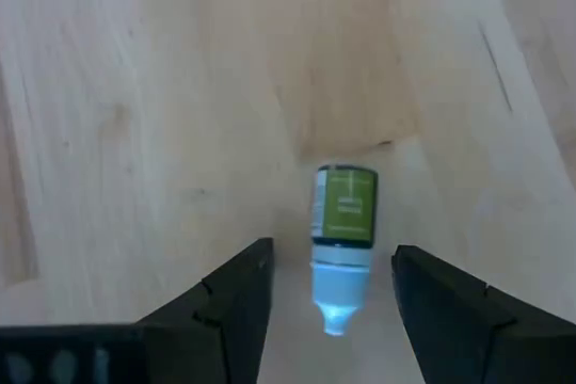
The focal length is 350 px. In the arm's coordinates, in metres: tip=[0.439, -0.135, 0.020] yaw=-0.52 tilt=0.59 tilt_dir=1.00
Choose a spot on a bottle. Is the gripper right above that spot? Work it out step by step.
Bottle: at (345, 245)
Spot straight below the gripper: (335, 255)
Error right in the picture ≈ 0.002 m
Error up in the picture ≈ 0.002 m
Picture right, in the arm's axes = (cos(yaw), sin(yaw)) = (cos(-0.52), sin(-0.52)) = (0.868, -0.497)
Picture up, in the arm's axes = (-sin(yaw), cos(yaw)) = (0.497, 0.868)
Move = error right * picture right + error up * picture up = 0.002 * (0.868, -0.497) + 0.002 * (0.497, 0.868) = (0.003, 0.001) m
Goal = tip + move = (0.439, -0.135) + (0.003, 0.001) = (0.442, -0.134) m
Distance to move = sqrt(0.003^2 + 0.001^2) = 0.003 m
Lined up (within 0.02 m)? 0.003 < 0.02, so yes
